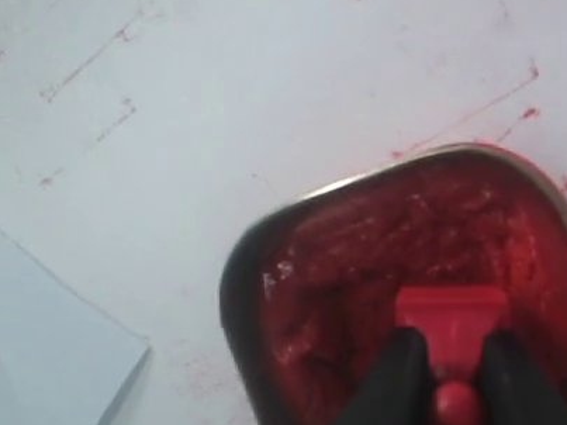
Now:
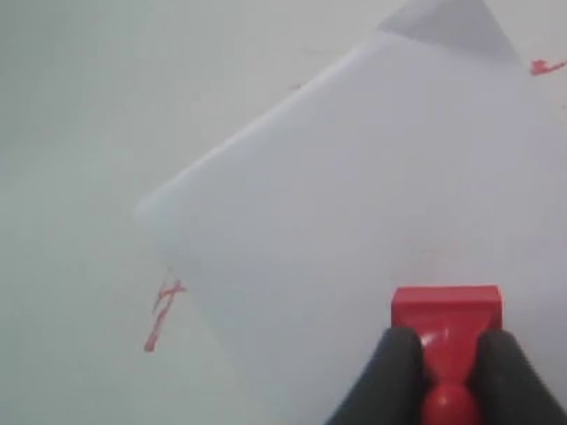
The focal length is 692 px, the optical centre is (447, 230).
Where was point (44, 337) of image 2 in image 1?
out of view
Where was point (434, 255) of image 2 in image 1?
out of view
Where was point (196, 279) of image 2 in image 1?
out of view
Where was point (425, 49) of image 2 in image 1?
out of view
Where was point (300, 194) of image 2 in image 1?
out of view
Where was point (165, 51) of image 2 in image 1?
out of view
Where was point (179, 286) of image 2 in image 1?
out of view
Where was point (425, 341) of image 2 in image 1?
moved
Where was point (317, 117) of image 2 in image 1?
out of view
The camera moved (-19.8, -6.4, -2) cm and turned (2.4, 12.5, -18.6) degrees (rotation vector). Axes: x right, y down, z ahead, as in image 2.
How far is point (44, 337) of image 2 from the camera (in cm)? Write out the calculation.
Match in image 1: out of view, so can't triangulate
Estimated depth ≈ 18.5 cm
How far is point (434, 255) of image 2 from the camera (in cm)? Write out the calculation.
Match in image 1: out of view, so can't triangulate
Estimated depth ≈ 17.9 cm
